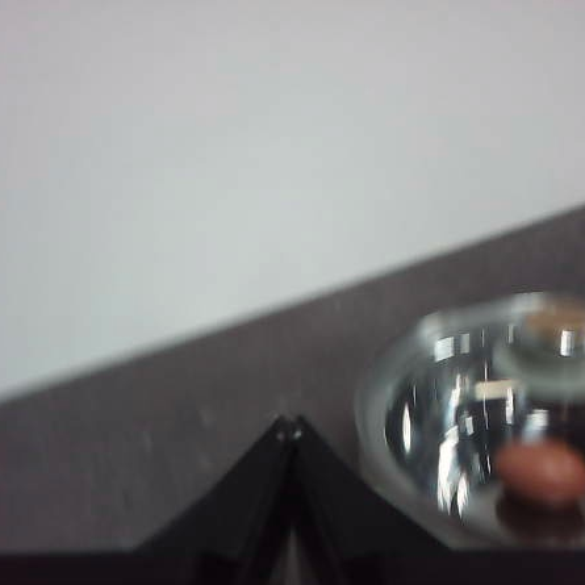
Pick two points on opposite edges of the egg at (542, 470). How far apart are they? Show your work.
Real size ≈ 4.6 cm
Opposite edges: (540, 441), (545, 508)
Apparent size = √((545 − 540)² + (508 − 441)²) = 67 px
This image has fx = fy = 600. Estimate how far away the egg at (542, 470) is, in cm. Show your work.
Distance = focal length × real size / apparent size = 600 × 4.6 / 67 = 41.2 cm
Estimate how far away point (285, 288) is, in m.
0.830
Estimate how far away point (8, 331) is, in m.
0.725
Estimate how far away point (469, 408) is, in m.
0.448
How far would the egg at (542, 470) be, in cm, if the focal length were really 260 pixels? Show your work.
Distance = focal length × real size / apparent size = 260 × 4.6 / 67 = 17.9 cm
